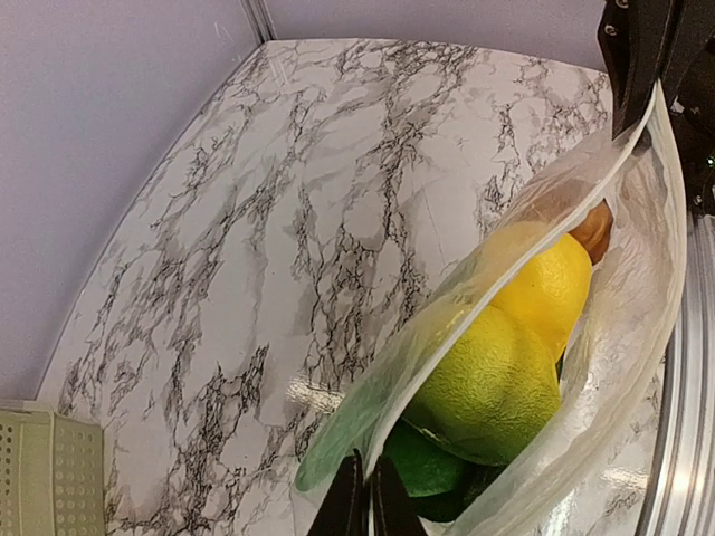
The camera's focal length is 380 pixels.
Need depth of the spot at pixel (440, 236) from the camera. 379mm
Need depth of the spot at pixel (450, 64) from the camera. 519mm
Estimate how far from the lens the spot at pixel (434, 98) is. 482mm
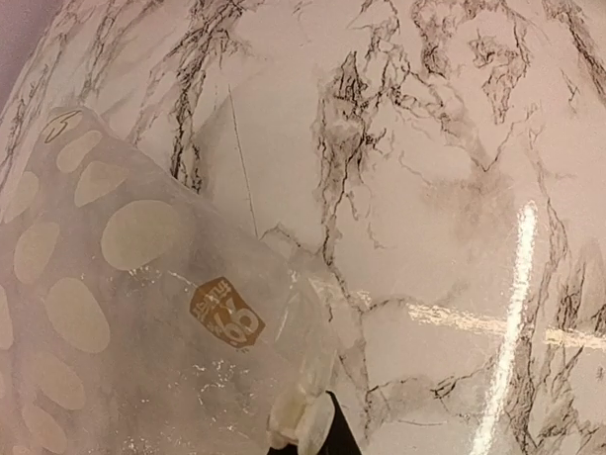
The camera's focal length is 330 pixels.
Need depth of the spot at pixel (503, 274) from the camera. 145mm
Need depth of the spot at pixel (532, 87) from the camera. 159mm
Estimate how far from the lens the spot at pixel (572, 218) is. 140mm
